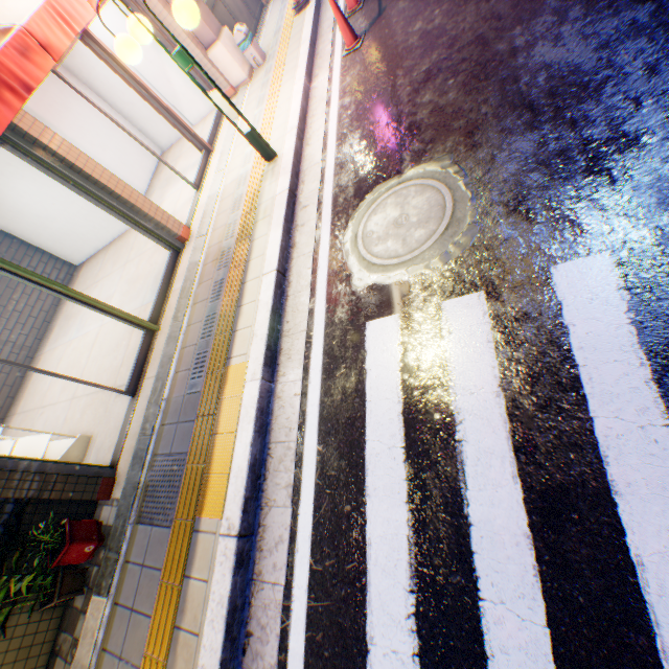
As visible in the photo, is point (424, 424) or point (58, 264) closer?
point (424, 424)

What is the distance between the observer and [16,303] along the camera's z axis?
8.24m

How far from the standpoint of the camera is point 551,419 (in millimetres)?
2074

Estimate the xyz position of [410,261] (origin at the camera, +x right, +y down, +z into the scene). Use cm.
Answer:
(72, -69, 319)

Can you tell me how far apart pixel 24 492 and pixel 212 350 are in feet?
7.46

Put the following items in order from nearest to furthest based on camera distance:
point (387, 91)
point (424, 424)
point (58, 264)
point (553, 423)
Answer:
point (553, 423)
point (424, 424)
point (387, 91)
point (58, 264)

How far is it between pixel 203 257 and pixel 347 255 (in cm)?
273

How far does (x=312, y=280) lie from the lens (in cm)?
389

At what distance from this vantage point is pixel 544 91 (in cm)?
309

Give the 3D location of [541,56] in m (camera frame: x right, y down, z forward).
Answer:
(2.03, -2.71, 3.27)

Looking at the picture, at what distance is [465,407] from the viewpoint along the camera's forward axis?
2387 mm

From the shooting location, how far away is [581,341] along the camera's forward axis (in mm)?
2148

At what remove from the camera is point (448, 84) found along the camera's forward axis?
3902 millimetres

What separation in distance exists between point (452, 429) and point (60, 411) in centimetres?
699

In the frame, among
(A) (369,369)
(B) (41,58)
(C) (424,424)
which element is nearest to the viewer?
(C) (424,424)

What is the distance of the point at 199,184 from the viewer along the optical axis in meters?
6.52

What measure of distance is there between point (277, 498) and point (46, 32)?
206 inches

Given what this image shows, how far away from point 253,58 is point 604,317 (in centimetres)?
859

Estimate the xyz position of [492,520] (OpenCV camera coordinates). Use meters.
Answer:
(0.97, 1.13, 2.04)

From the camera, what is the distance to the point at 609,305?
2139 millimetres

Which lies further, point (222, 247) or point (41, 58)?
point (222, 247)

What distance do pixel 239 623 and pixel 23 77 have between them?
528 centimetres

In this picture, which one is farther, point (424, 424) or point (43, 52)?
point (43, 52)
